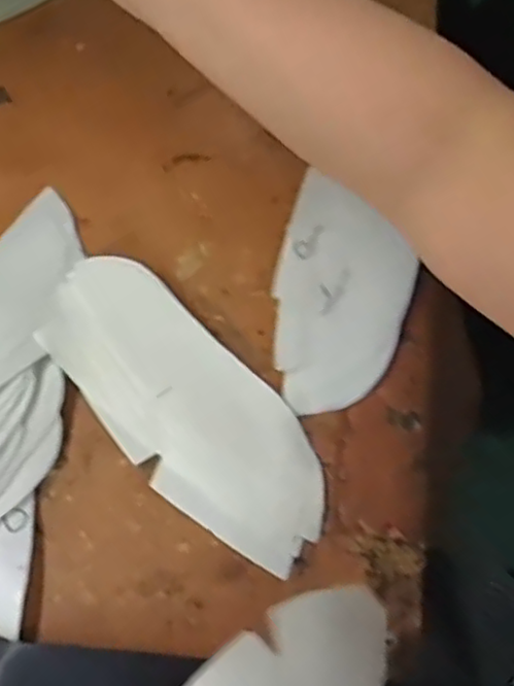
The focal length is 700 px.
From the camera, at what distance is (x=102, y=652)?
1.294 feet

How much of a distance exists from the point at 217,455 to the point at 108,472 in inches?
2.78

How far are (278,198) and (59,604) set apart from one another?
30.1 centimetres

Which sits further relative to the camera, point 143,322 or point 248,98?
point 143,322

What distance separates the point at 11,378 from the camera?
434 mm

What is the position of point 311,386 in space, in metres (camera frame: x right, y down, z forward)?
(0.035, 0.028, 0.453)

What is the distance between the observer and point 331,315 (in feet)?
1.500

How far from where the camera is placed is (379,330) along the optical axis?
17.90 inches

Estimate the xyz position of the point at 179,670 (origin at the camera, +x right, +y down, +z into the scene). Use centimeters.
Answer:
(-4.4, 18.5, 39.4)

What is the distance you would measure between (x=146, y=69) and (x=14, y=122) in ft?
0.348

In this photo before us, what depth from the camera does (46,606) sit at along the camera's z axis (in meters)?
0.414

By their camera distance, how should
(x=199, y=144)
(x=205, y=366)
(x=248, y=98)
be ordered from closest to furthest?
(x=248, y=98) → (x=205, y=366) → (x=199, y=144)

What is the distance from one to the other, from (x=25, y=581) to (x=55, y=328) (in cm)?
15.6

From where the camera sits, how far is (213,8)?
382 millimetres

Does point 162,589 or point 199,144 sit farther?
point 199,144

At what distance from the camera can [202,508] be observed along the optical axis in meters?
0.433

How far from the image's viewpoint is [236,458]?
1.440 ft

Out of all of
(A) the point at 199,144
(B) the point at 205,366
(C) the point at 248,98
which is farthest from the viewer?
(A) the point at 199,144

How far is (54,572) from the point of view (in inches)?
16.60

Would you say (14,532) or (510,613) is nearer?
(14,532)

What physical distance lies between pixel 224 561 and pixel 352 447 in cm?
10.7

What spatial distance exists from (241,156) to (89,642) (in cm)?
33.7

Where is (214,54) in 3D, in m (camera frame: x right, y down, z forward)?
(-0.024, -0.164, 0.397)
